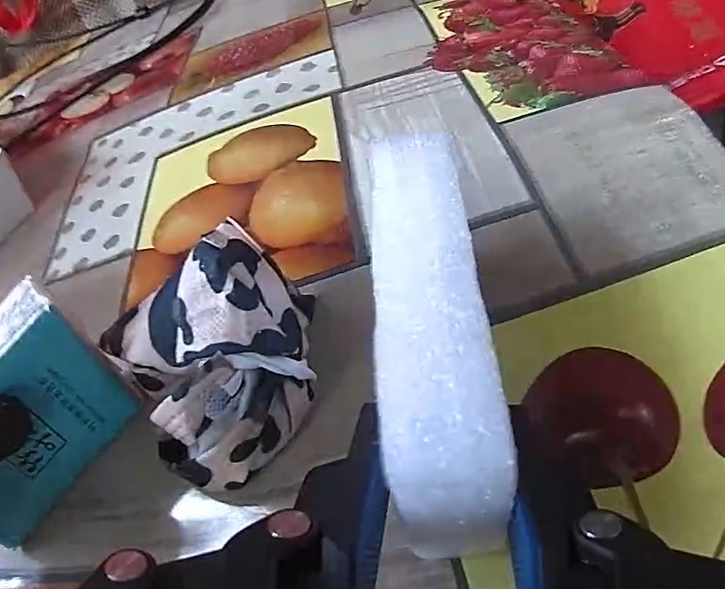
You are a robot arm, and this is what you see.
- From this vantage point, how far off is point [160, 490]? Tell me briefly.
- The range from the camera to point [160, 490] is 14.4 cm.
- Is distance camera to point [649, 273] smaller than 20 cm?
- Yep.
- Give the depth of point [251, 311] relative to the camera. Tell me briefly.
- The camera sees point [251, 311] at a depth of 13.0 cm.
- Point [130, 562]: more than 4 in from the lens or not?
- Nope.
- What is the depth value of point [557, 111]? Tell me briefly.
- From the viewpoint of this photo, point [557, 111] is 19.5 cm away.
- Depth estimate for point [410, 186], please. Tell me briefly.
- The distance between the lens and point [410, 186] is 12.0 cm.
